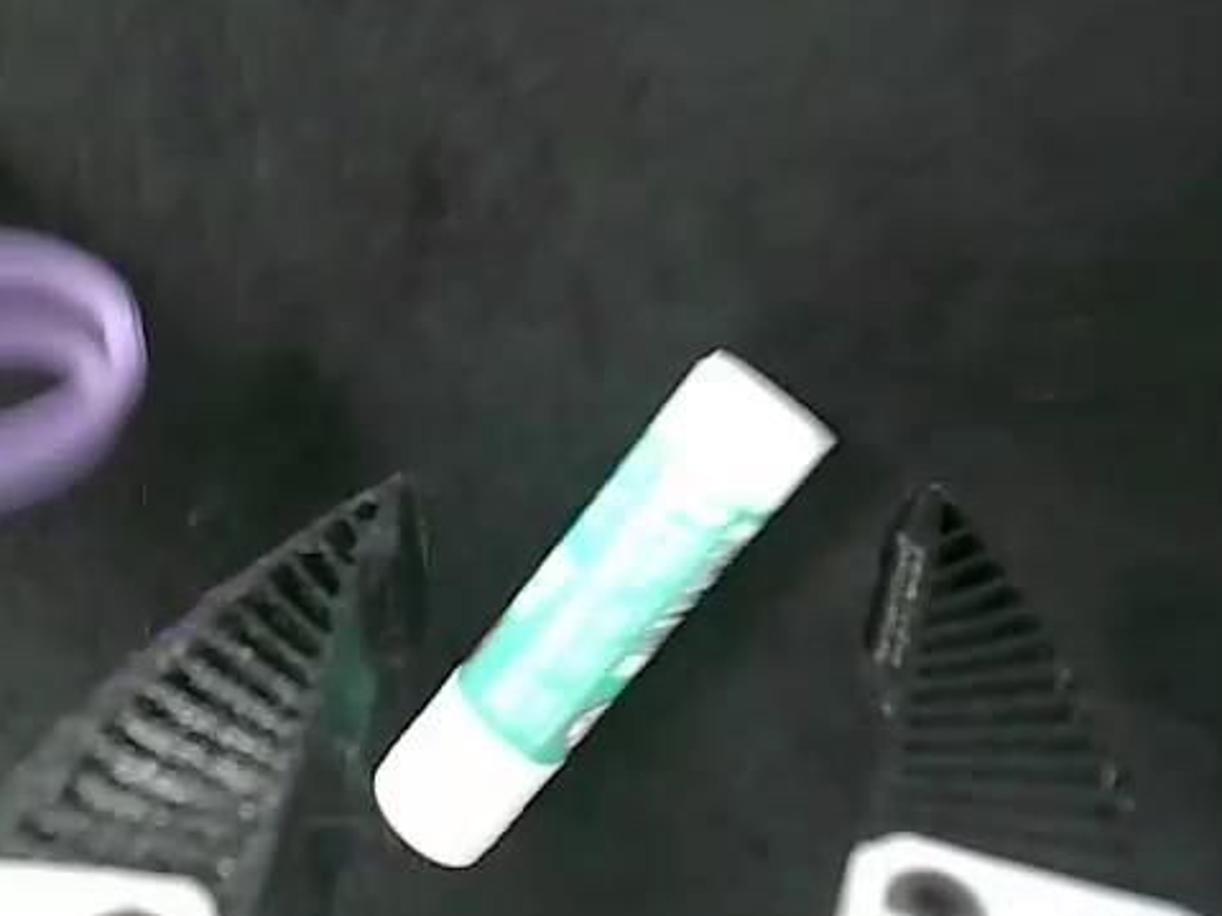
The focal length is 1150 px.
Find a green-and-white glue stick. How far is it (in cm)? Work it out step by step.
Pixel: (598, 600)
Edge pixels: (403, 838), (777, 389)
Size in pixels = √((777 − 403)² + (838 − 389)²) = 584 px
Physical size ≈ 8.2 cm
Distance from the camera = focal length × physical size / size in pixels = 1150 × 8.2 / 584 = 16.1 cm
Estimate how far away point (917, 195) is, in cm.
16.1
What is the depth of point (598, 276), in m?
0.18
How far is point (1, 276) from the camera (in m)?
0.21
